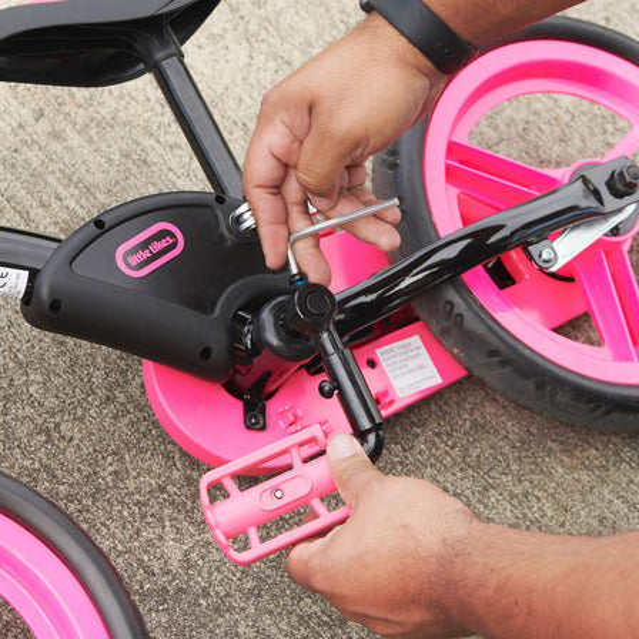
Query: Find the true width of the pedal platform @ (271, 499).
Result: Something like 7.9 cm.
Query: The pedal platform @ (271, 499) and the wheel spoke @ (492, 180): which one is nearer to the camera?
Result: The pedal platform is closer to the camera.
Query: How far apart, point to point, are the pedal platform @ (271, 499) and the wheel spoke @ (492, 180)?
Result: ~34.2 cm
